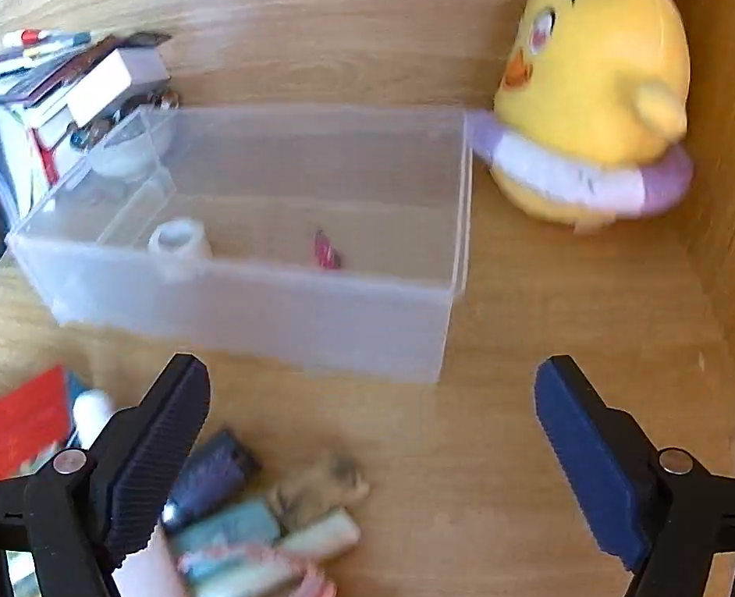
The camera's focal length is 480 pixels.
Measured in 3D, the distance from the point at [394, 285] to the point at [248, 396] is 0.11 m.
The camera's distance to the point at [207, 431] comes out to 0.23 m.
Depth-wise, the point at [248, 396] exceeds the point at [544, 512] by 0.05 m.
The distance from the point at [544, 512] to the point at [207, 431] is 0.16 m.
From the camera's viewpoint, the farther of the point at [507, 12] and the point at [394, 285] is the point at [507, 12].
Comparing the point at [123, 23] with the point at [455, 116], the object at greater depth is the point at [123, 23].
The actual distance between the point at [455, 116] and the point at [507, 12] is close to 0.13 m.
